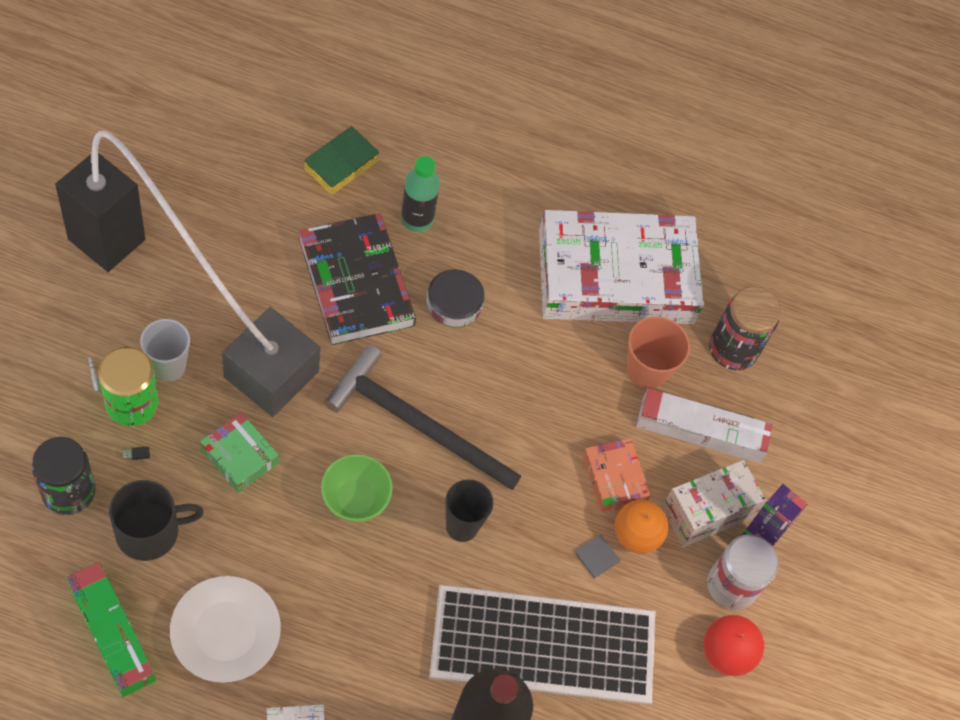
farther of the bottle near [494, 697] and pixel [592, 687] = pixel [592, 687]
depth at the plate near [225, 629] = 6.9 ft
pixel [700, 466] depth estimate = 7.6 ft
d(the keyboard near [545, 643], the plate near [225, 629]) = 1.4 ft
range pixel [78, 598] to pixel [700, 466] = 2.9 ft
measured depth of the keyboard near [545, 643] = 7.0 ft
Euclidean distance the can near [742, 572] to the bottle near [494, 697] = 1.5 ft
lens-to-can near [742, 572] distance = 7.0 ft
